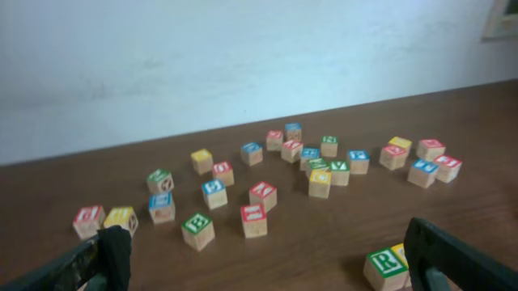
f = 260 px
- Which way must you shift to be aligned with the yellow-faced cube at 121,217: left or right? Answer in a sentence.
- To line up with the yellow-faced cube at 121,217, the gripper must shift left.
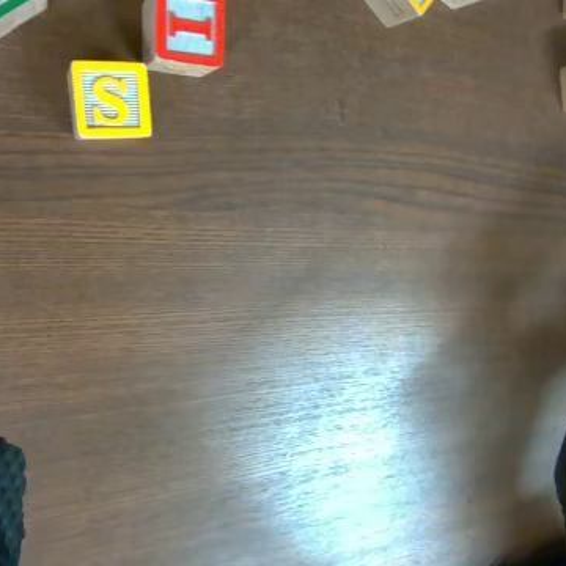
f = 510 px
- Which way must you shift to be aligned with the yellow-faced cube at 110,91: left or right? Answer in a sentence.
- To line up with the yellow-faced cube at 110,91, the gripper must shift left.
